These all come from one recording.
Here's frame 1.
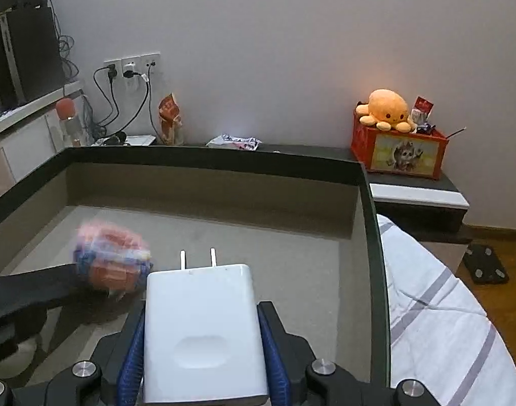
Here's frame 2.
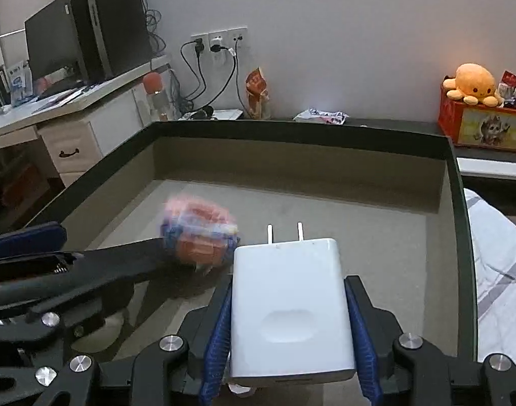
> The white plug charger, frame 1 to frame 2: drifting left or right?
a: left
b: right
b: right
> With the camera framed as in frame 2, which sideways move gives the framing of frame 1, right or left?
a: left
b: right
b: right
